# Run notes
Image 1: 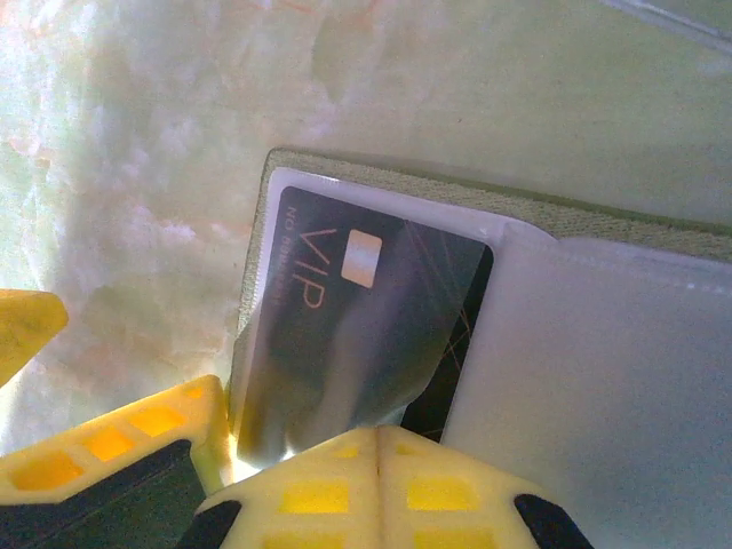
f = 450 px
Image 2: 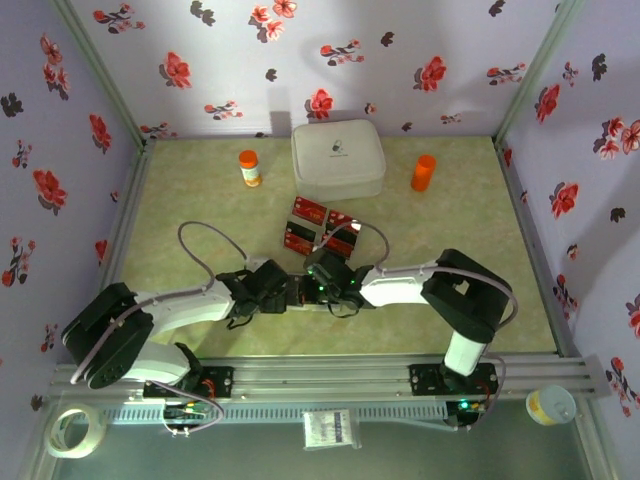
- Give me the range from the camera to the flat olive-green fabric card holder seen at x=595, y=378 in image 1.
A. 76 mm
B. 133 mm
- A. 76 mm
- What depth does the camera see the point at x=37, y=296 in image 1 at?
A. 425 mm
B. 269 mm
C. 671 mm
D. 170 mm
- D. 170 mm
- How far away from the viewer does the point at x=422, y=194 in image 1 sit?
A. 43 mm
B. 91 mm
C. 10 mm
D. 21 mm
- B. 91 mm
